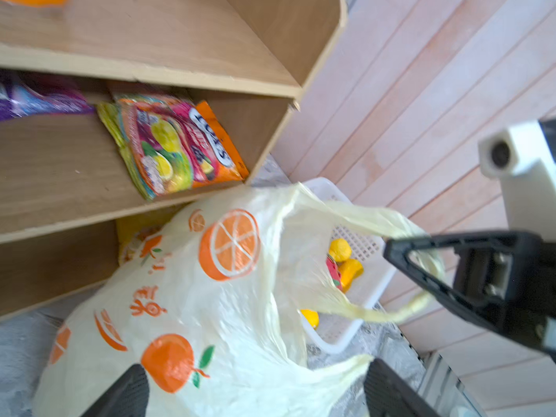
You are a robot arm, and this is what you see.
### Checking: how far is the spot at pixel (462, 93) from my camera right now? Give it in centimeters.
approx. 57.8 cm

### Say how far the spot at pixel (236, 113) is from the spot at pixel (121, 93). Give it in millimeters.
approx. 150 mm

